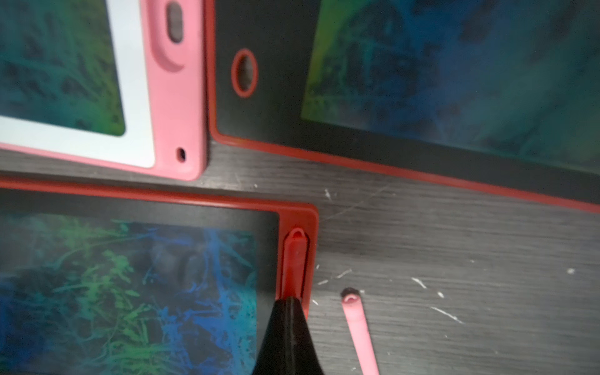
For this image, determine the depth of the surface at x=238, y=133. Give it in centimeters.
Approximately 6.5 cm

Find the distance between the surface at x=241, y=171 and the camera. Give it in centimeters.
Approximately 7.4 cm

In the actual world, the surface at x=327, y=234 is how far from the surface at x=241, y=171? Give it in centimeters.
Approximately 4.1 cm

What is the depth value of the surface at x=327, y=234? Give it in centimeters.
Approximately 8.5 cm

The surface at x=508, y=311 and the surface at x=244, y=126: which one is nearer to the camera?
The surface at x=244, y=126

